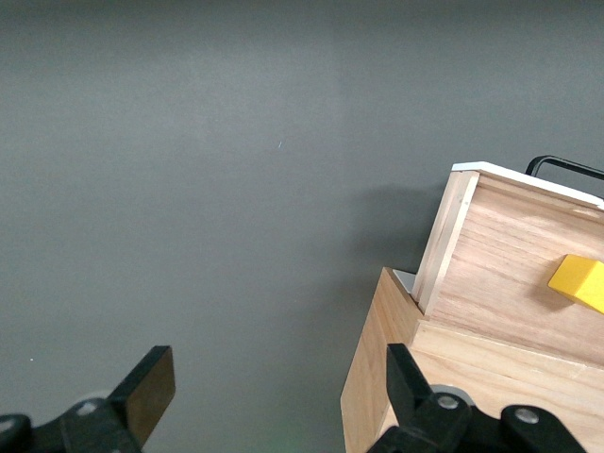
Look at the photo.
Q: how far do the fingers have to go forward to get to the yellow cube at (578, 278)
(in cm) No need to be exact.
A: roughly 26 cm
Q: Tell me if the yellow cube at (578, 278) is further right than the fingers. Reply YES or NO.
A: YES
